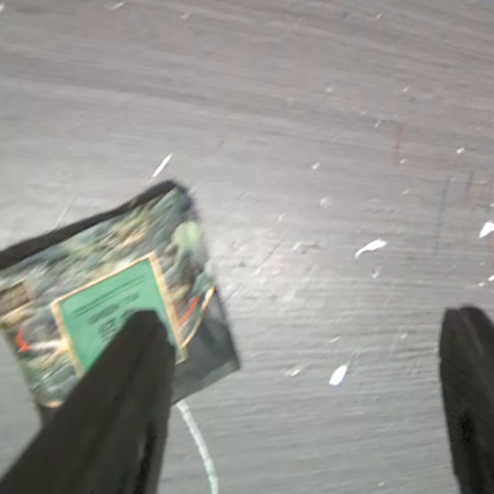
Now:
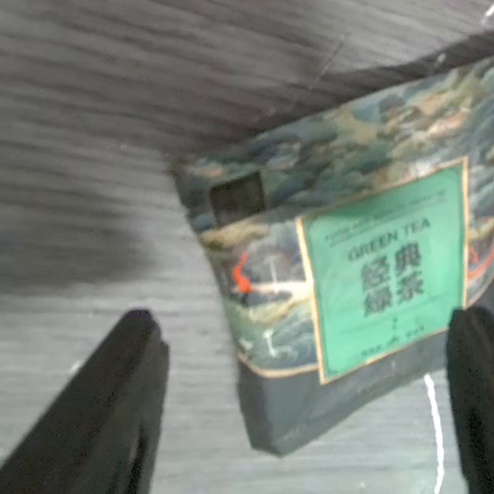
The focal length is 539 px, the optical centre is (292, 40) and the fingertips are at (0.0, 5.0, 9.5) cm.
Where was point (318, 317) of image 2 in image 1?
[77, 363]
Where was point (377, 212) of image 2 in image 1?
[102, 293]
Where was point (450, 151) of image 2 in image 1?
[139, 251]
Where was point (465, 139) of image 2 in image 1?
[148, 243]
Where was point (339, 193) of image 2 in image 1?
[75, 285]
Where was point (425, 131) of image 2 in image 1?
[122, 243]
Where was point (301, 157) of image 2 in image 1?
[48, 268]
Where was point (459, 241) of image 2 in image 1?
[161, 303]
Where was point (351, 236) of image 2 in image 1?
[89, 310]
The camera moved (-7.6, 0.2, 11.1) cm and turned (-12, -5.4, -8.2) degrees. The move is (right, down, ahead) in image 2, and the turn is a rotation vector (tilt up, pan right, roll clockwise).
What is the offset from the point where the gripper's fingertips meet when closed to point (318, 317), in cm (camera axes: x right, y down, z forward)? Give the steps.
Match in image 1: (77, 363)
Lens distortion: small
Corrected for the turn = (77, 363) rotated by (12, 5.4, 8.2) degrees = (119, 192)
Parallax in x = 119 - 318 = -199 px
Pixels from centre = 119 - 292 = -173 px
Depth = (focal length * move right - pixels from centre * move ahead) / parallax = (539 * (-7.6) - (-173) * 11.1) / (-199) = (-4096.4 - (-1920.3)) / (-199) = -2176.1 / (-199) = 10.9 cm
Right of the camera ~ 0.5 cm
Down from the camera ~ 5.3 cm
Offset = (right, down, depth) - fingertips = (0.5, 5.3, 10.9) - (0.0, 5.0, 9.5) = (0.5, 0.3, 1.4) cm
Would the fingertips close on that exact spot? maybe
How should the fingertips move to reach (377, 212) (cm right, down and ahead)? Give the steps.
Match in image 1: (102, 293)
Lens distortion: small
Corrected for the turn = (102, 293) rotated by (12, 5.4, 8.2) degrees = (145, 138)
Parallax in x = 145 - 377 = -232 px
Pixels from centre = 145 - 292 = -147 px
Depth = (focal length * move right - pixels from centre * move ahead) / parallax = (539 * (-7.6) - (-147) * 11.1) / (-232) = (-4096.4 - (-1631.7)) / (-232) = -2464.7 / (-232) = 10.6 cm
Right of the camera ~ 1.7 cm
Down from the camera ~ 3.2 cm
Offset = (right, down, depth) - fingertips = (1.7, 3.2, 10.6) - (0.0, 5.0, 9.5) = (1.7, -1.8, 1.1) cm
Would the fingertips close on that exact spot? no
